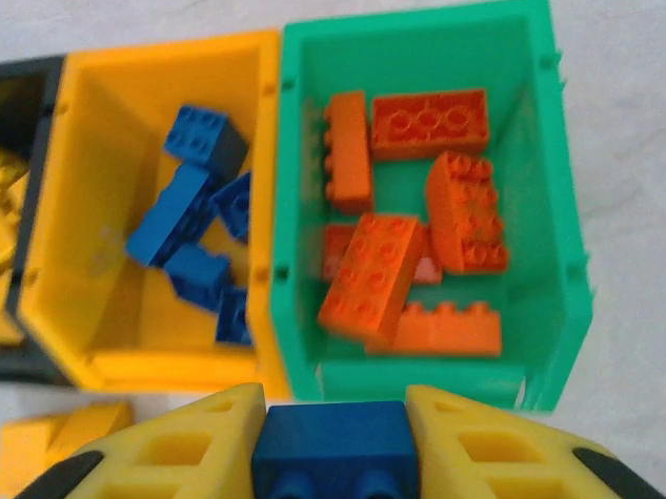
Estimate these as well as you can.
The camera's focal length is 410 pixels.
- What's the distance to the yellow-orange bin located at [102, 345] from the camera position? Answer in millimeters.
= 226
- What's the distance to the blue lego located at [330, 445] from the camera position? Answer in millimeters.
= 74
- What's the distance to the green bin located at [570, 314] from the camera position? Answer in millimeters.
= 149
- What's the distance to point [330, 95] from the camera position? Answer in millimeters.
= 233
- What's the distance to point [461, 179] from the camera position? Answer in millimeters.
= 215
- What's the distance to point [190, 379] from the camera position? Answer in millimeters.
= 210
